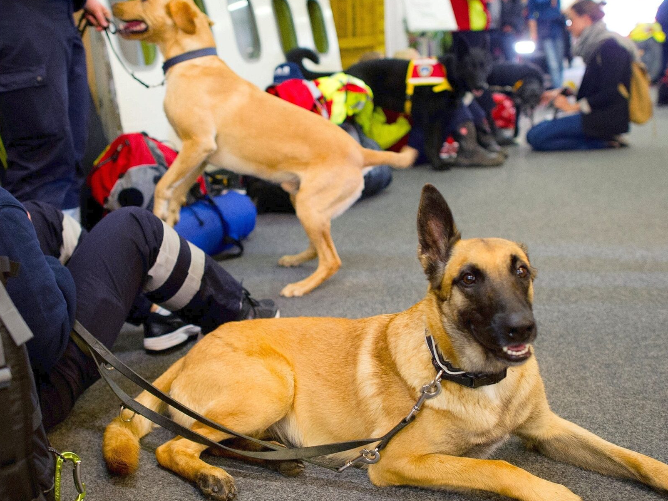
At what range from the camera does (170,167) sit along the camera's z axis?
3.30 meters

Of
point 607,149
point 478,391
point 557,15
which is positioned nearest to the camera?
point 478,391

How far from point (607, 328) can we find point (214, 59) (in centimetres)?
257

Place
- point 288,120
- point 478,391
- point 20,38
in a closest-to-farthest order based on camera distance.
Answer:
point 478,391 < point 20,38 < point 288,120

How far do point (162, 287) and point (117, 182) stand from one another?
5.56ft

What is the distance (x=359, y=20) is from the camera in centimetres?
894

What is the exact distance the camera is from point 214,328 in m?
2.31

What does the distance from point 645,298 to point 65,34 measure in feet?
9.44

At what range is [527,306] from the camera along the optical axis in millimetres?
1445

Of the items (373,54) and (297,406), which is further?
(373,54)

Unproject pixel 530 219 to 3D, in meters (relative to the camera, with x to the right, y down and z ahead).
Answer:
(1.38, -0.22, 4.29)

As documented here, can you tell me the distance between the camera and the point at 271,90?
491cm

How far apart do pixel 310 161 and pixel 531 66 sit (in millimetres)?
5941

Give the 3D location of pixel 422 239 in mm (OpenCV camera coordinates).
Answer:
(236, -29, 1620)

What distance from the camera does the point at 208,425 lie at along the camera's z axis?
4.97 feet

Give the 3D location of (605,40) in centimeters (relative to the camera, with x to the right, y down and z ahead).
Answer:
(294, -229, 672)

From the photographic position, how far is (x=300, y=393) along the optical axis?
1.72m

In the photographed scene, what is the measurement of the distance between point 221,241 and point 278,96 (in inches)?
59.8

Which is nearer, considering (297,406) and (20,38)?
(297,406)

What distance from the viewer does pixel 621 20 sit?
1044 inches

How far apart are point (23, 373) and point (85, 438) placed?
3.34 feet

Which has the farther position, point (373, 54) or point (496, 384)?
point (373, 54)

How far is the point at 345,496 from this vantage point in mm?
1556
